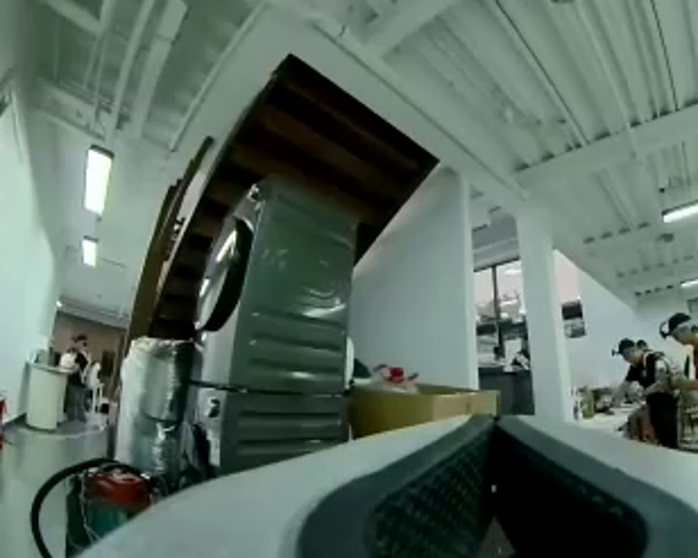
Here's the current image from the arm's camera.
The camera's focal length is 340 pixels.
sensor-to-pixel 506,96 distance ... 1.79 m
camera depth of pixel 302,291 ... 1.42 m
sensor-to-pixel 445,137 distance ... 1.93 m
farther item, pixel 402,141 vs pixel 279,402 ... Pixel 402,141
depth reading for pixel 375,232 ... 2.64 m
